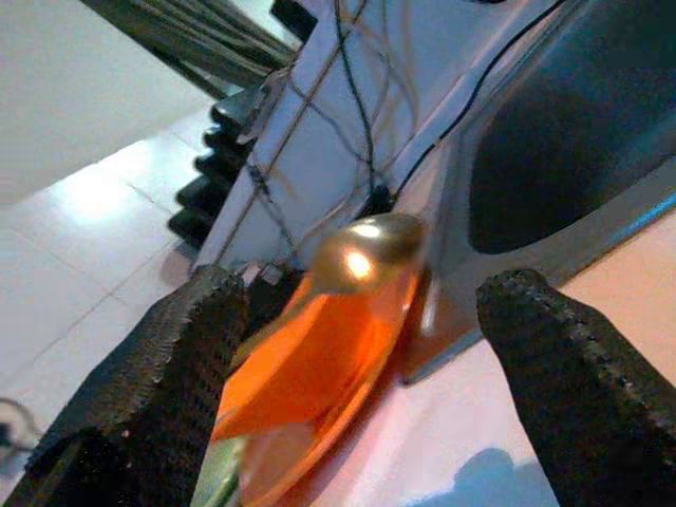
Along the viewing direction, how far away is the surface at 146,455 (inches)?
2.4 inches
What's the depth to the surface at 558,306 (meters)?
0.078 meters
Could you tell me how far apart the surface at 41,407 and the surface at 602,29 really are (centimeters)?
89.8 centimeters
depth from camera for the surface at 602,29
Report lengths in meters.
0.403 meters
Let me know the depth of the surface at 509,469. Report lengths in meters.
0.132 meters
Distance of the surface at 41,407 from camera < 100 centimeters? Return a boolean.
true
